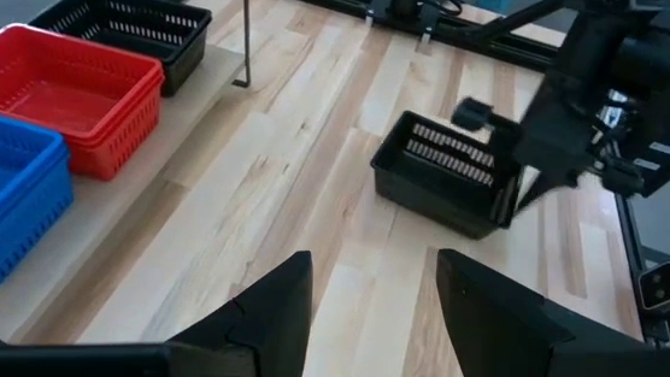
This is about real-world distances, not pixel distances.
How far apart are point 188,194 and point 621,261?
1.664 ft

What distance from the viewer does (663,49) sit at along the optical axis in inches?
10.84

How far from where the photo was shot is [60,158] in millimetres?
309

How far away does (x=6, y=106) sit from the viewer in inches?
15.49

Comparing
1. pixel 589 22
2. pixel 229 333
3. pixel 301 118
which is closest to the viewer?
pixel 229 333

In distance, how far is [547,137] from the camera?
1.069 feet

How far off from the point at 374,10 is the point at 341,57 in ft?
0.47

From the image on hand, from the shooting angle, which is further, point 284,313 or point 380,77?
point 380,77

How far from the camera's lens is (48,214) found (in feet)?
1.06

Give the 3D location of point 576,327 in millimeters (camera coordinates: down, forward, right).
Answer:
(23, 62, 39)

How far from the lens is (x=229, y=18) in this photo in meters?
0.66

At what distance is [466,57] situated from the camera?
2.309 feet

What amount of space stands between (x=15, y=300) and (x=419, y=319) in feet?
1.10

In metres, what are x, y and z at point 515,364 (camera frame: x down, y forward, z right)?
(0.031, 0.067, 0.032)

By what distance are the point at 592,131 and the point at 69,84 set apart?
51.1 cm

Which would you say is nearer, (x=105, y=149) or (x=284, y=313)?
(x=284, y=313)

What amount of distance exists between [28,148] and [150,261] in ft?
0.45

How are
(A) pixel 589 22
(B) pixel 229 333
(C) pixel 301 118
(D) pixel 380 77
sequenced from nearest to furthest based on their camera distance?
(B) pixel 229 333 < (A) pixel 589 22 < (C) pixel 301 118 < (D) pixel 380 77

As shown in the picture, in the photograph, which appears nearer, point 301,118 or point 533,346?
point 533,346

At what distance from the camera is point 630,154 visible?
0.77 metres

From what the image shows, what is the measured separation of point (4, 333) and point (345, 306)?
0.26m

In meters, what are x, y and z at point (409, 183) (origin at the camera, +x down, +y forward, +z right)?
(-0.005, 0.425, 0.080)

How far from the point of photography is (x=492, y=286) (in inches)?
3.14
